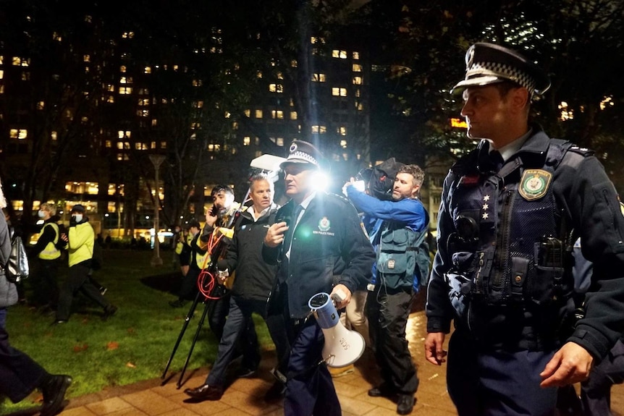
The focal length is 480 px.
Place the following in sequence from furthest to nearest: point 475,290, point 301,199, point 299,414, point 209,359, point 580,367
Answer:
point 209,359
point 301,199
point 299,414
point 475,290
point 580,367

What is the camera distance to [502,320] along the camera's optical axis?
196 centimetres

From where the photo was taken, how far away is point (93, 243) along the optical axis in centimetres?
822

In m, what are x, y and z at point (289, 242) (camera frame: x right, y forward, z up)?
(-0.18, 3.74, -0.27)

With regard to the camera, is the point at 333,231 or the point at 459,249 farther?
the point at 333,231

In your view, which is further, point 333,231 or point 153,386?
point 153,386

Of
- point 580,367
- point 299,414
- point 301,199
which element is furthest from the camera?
point 301,199

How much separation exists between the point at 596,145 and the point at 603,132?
1007 millimetres

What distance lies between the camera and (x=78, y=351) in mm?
6254

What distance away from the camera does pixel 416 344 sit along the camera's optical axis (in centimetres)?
680

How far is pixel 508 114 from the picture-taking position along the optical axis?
7.24 ft

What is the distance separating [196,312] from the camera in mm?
9250

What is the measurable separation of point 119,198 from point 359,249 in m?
57.5

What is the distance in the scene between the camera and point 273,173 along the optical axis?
17.4 ft

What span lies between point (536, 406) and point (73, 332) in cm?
712

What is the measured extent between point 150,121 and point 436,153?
19.4m

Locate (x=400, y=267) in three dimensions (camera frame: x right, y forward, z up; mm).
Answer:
(871, 4699, -583)

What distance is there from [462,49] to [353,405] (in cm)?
787

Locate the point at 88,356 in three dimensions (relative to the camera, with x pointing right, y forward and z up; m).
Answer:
(-2.82, 6.05, -1.88)

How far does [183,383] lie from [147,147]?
1361 inches

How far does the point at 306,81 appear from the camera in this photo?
30.2ft

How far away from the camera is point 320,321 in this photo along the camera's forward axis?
3084 mm

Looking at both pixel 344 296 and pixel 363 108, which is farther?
pixel 363 108
